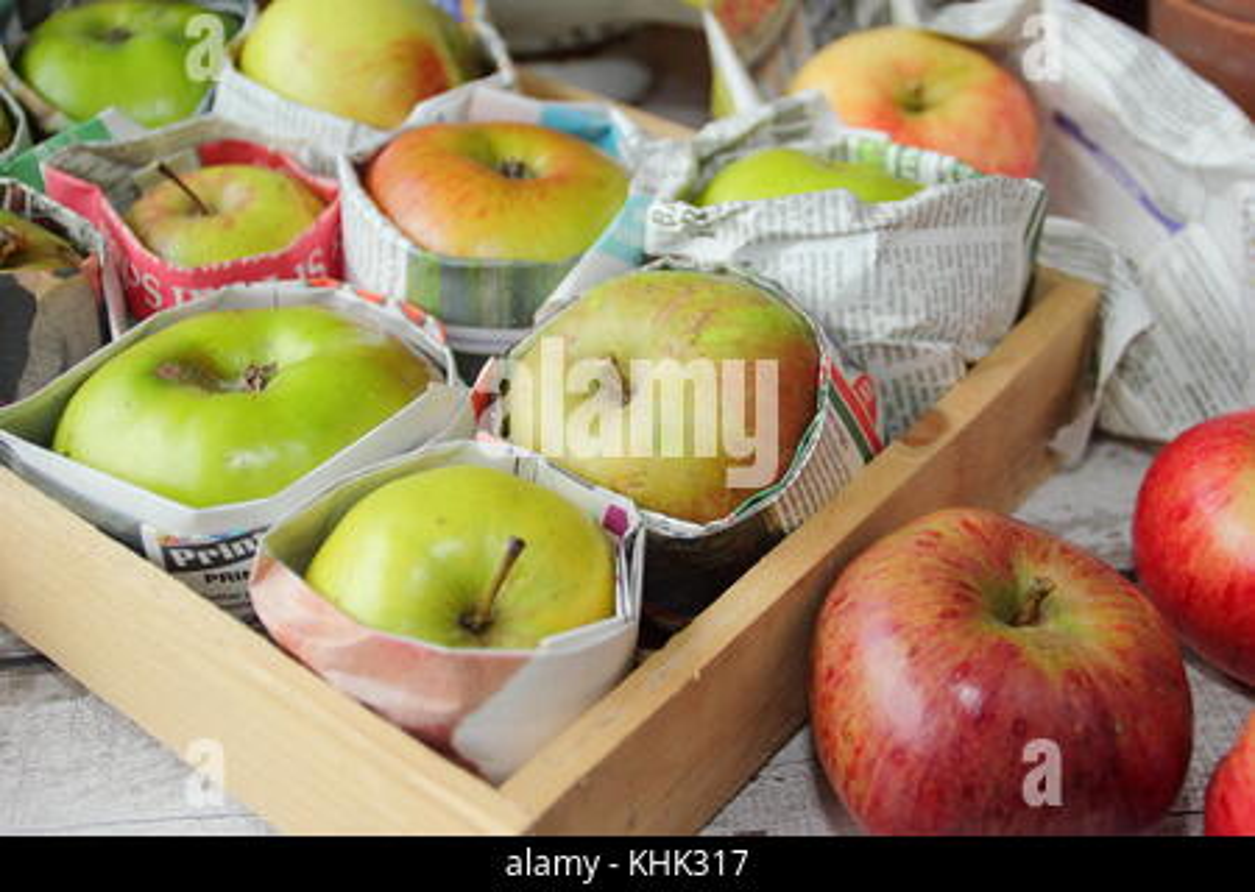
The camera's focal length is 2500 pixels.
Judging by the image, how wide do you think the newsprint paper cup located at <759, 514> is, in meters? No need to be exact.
approx. 0.09 m

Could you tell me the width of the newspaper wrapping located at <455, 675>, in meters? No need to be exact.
approx. 0.08 m

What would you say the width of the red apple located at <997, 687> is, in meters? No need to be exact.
approx. 0.08 m

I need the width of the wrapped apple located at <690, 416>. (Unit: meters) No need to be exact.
approx. 0.08 m

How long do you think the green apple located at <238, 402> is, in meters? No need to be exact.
approx. 0.09 m

